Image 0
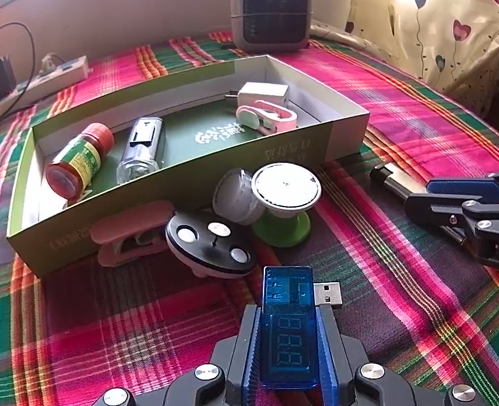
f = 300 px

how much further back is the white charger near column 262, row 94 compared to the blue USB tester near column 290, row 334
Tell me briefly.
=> Looks like 0.142 meters.
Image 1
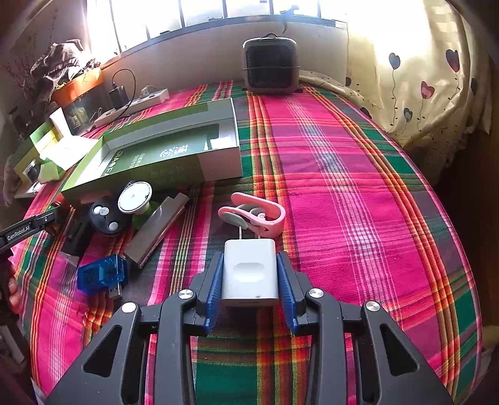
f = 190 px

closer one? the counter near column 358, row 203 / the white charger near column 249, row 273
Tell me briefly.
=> The white charger.
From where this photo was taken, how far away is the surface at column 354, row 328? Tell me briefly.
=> Close to 0.062 meters.
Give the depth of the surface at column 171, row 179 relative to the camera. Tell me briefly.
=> Approximately 0.179 meters.
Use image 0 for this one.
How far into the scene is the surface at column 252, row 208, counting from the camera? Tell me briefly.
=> Its depth is about 0.154 meters.
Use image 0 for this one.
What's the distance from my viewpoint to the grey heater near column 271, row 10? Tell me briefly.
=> 0.378 meters or so.
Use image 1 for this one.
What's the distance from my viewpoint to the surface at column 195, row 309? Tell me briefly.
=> About 0.073 meters.
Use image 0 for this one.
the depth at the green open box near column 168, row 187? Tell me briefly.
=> 0.156 meters or so.
